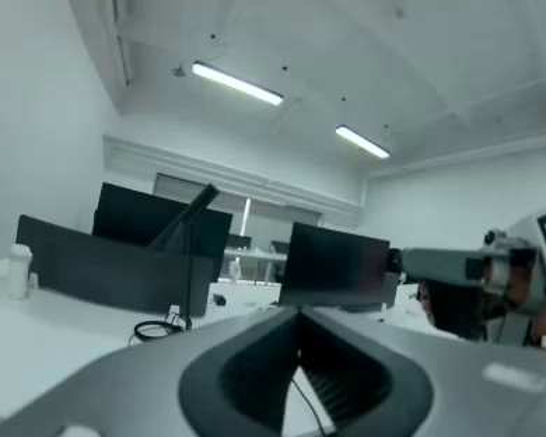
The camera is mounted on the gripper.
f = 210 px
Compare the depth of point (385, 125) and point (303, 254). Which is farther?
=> Point (385, 125)
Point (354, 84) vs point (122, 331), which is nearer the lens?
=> Point (122, 331)
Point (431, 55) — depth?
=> 1.79 m
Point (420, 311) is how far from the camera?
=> 1.25 m
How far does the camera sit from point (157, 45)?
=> 2.16 m
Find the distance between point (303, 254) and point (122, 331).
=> 0.72 m
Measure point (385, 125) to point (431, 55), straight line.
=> 1.78 m
